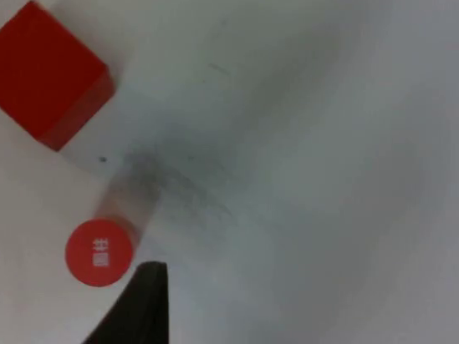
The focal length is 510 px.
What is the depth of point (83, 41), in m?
0.28
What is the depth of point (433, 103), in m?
0.30
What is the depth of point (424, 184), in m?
0.30
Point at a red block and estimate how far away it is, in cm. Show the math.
Position in the image: (34, 68)
Opposite edges: (7, 114), (76, 38)
Size in pixels = √((76 - 7)² + (114 - 38)²) = 103 px
True size ≈ 4.6 cm
Depth = focal length × true size / size in pixels = 510 × 4.6 / 103 = 22.8 cm
